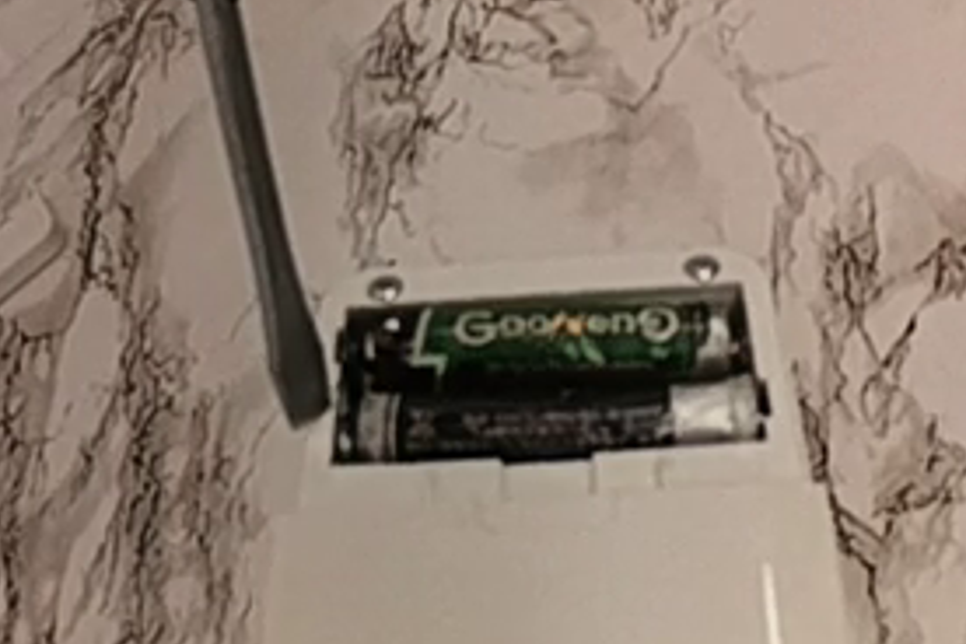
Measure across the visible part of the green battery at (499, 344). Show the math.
Physical span ≈ 4.2 cm
Opposite edges: (355, 350), (740, 334)
Span in pixels = sqrt((740 - 355)^2 + (350 - 334)^2) = 385 px
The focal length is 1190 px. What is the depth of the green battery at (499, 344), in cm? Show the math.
Distance from the camera = focal length * physical span / span in pixels = 1190 * 4.2 / 385 = 13.0 cm
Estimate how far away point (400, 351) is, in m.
0.127
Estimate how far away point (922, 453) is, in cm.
26.4
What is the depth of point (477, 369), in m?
0.126
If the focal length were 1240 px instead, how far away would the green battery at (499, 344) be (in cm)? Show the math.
Distance from the camera = focal length * physical span / span in pixels = 1240 * 4.2 / 385 = 13.5 cm
